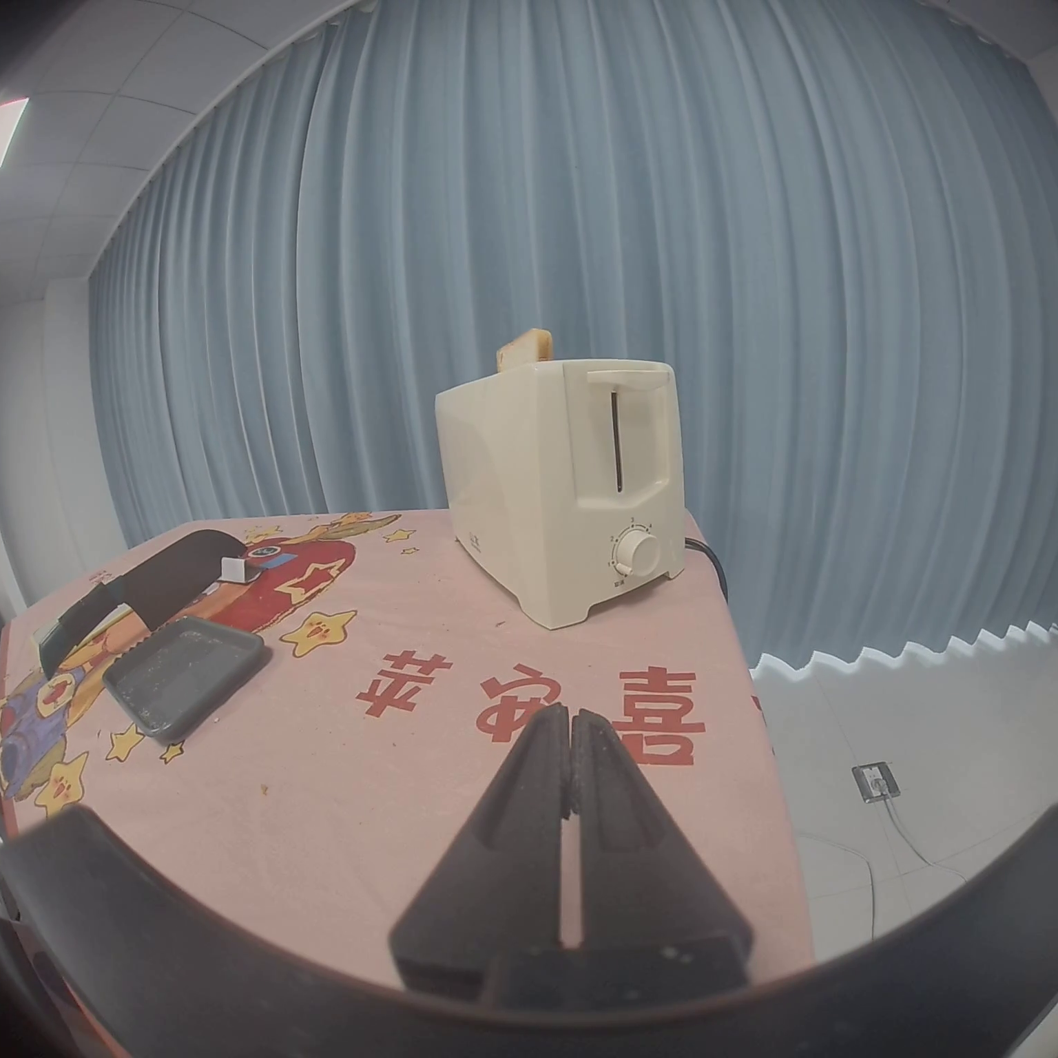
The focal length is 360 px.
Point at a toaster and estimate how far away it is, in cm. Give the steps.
Position in the image: (567, 491)
Edges: (552, 361), (579, 622)
Size in the image = sqrt((579 - 552)^2 + (622 - 361)^2) = 262 px
Physical size: about 15.6 cm
Depth = focal length * physical size / size in the image = 360 * 15.6 / 262 = 21.4 cm
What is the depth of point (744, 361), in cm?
79.6
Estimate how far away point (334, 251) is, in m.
0.823
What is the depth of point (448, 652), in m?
0.207
